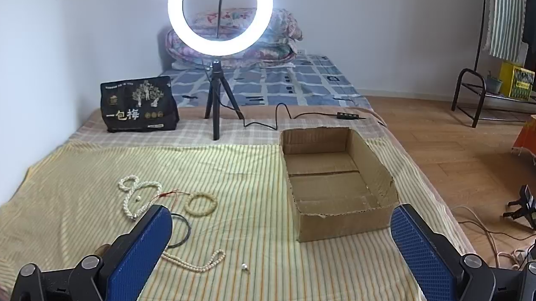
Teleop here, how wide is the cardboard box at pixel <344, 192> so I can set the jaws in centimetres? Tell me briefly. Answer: 18.5 centimetres wide.
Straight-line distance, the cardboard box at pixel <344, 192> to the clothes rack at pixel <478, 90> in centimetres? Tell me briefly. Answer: Just about 177.1 centimetres.
